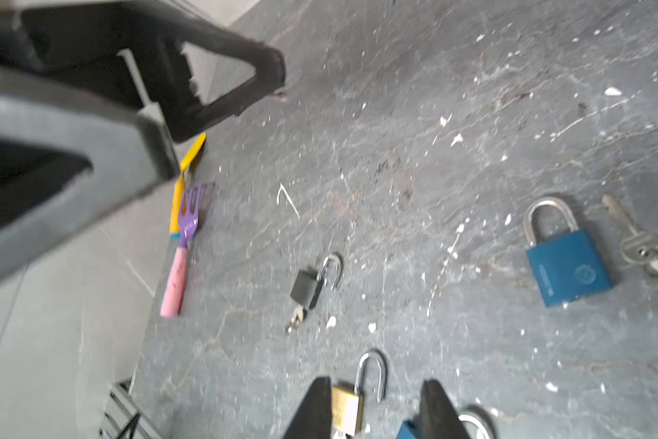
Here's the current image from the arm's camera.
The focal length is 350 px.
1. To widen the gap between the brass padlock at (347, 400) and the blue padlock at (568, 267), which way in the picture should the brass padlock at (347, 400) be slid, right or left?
left
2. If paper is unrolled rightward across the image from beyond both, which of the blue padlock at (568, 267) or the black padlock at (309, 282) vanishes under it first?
the black padlock
